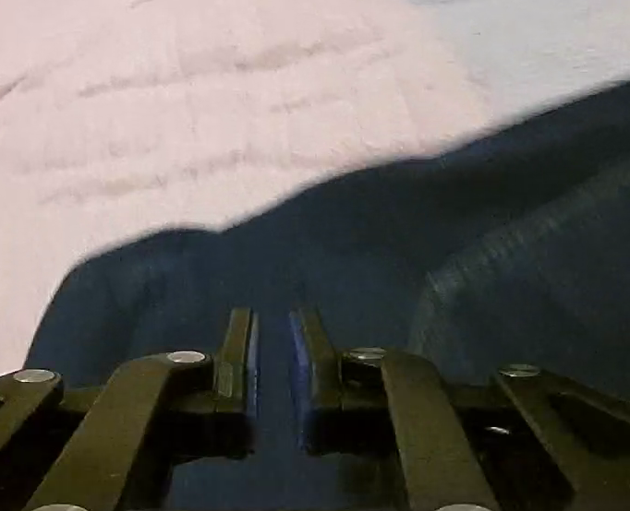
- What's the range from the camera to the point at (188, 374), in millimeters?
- Around 96 millimeters.
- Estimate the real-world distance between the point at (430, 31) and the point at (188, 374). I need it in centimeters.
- Around 33.5 centimeters.
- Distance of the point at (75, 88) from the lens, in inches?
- Around 22.8 inches.
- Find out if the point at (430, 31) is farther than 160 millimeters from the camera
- Yes.
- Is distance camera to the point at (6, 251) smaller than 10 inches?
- No.
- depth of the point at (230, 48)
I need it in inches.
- Around 19.3 inches.
